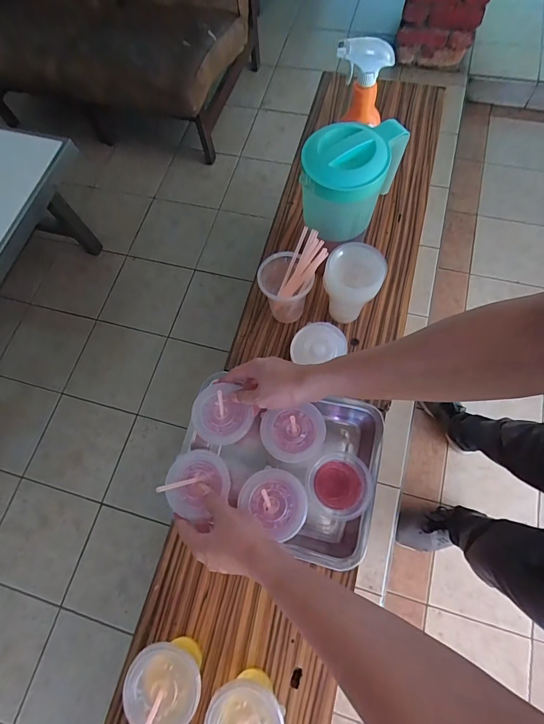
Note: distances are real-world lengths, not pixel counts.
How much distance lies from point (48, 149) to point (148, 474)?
101.7 centimetres

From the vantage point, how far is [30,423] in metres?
1.256

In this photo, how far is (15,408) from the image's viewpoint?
50.06 inches

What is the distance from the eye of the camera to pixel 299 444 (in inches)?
20.56

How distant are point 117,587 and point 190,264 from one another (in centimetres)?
111.7

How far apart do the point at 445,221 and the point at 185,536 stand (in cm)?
152.0

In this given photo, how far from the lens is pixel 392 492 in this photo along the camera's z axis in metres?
1.122

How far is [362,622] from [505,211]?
171.4 centimetres

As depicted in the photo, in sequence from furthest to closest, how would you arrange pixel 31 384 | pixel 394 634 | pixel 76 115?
pixel 76 115 > pixel 31 384 > pixel 394 634

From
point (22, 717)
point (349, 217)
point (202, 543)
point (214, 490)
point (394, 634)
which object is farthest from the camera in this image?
point (22, 717)

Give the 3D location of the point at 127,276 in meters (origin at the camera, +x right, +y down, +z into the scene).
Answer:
(-0.564, -0.334, 1.437)

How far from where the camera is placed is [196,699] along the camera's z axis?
1.422 ft

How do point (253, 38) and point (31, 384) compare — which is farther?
point (253, 38)

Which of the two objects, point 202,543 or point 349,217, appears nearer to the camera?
point 202,543

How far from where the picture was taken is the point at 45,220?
4.512ft

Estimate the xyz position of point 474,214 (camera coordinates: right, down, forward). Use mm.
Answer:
(828, -603, 1507)

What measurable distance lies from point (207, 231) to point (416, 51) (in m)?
1.190

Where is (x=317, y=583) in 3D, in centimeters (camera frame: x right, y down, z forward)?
(4.6, 22.4, 37.2)

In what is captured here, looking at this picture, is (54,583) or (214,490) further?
(54,583)

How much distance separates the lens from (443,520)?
3.589 feet

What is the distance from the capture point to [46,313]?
1404 millimetres

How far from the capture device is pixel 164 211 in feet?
4.900

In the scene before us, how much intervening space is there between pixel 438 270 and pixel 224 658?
1.417 metres
